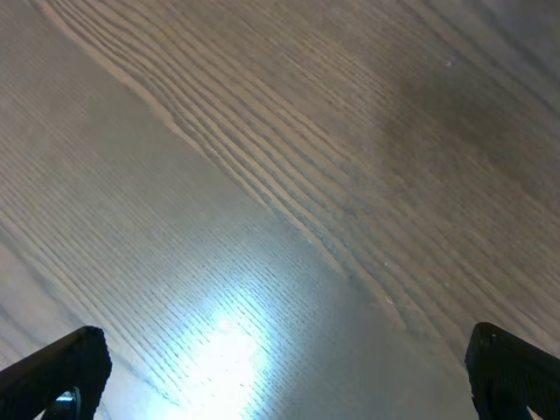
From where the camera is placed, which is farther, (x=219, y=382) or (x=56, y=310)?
(x=56, y=310)

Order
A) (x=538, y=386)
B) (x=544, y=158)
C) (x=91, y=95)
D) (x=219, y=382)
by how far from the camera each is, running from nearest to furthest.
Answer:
1. (x=538, y=386)
2. (x=544, y=158)
3. (x=219, y=382)
4. (x=91, y=95)

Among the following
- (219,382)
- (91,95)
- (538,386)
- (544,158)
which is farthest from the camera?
(91,95)

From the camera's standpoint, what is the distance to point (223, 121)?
331 millimetres

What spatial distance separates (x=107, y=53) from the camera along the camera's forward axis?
34.8cm

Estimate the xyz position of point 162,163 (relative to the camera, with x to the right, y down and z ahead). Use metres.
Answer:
(-0.105, -0.041, 0.339)

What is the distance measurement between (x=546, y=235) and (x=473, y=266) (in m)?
0.059

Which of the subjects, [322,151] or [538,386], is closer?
[538,386]

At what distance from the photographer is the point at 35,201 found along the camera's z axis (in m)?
0.357

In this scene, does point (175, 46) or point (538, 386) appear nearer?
point (538, 386)

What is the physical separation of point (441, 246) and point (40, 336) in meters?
0.371

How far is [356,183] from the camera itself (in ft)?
1.026

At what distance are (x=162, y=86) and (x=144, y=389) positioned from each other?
0.272m

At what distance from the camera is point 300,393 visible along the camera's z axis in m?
0.317

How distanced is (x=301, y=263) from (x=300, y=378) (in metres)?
0.097

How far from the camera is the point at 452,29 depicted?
11.91 inches

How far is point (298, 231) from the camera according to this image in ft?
1.048

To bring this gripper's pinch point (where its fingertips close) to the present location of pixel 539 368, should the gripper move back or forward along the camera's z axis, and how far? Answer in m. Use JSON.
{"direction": "back", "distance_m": 0.025}

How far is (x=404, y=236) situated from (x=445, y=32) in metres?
0.168

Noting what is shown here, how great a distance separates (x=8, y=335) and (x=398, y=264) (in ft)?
1.208

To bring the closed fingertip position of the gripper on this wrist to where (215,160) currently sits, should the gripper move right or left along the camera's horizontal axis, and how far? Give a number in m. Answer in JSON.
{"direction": "left", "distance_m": 0.055}

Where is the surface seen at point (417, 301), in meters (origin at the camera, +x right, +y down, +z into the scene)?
(0.110, 0.074, 0.304)

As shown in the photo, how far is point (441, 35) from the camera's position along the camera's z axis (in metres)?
0.304

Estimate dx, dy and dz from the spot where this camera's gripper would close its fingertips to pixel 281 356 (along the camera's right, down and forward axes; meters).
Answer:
(0.003, 0.090, 0.225)

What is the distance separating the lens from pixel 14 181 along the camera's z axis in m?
0.361

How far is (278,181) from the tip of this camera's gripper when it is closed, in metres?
0.235

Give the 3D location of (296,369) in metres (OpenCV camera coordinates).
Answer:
(0.014, 0.134, 0.318)
